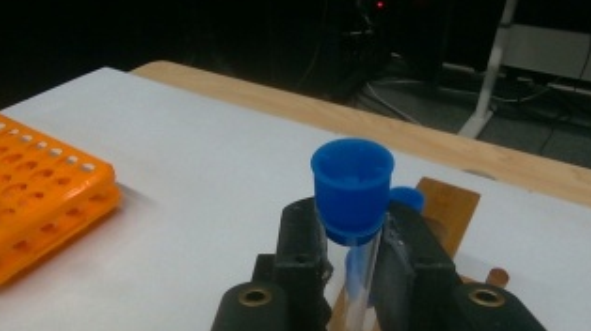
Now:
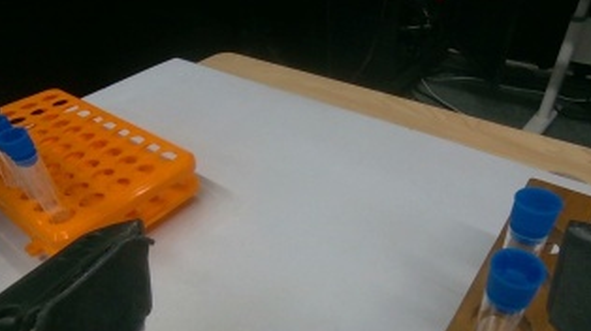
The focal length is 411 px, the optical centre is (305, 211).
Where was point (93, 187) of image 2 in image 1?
[3, 202]
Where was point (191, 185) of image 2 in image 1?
[111, 196]
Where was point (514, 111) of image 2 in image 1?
[454, 112]
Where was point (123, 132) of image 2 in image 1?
[40, 145]
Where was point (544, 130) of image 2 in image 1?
[481, 130]
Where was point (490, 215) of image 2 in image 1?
hidden
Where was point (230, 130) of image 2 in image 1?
[158, 139]
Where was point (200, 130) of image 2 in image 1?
[127, 140]
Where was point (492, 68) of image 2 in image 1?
[430, 72]
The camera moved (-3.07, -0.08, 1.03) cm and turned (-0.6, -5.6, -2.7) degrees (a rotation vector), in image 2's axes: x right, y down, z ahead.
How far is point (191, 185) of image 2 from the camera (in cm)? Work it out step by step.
Same point in image 1: (111, 196)
Lens distortion: small
With the camera's turn undone = (111, 196) rotated by (0.6, 5.6, 2.7) degrees = (159, 185)
Parallax in x = 159 - 191 = -32 px
Pixels from centre = 159 - 305 = -146 px
Depth = (focal length * move right - pixels from centre * move ahead) / parallax = (411 * (-3.07) - (-146) * 1.03) / (-32) = (-1261.77 - (-150.38)) / (-32) = -1111.39 / (-32) = 34.7 cm
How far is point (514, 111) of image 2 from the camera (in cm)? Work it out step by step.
Same point in image 1: (454, 112)
Lens distortion: small
With the camera's turn undone = (454, 112) rotated by (0.6, 5.6, 2.7) degrees = (507, 112)
Parallax in x = 507 - 514 = -7 px, too small to triangulate
Depth by eye ≈ 166.5 cm
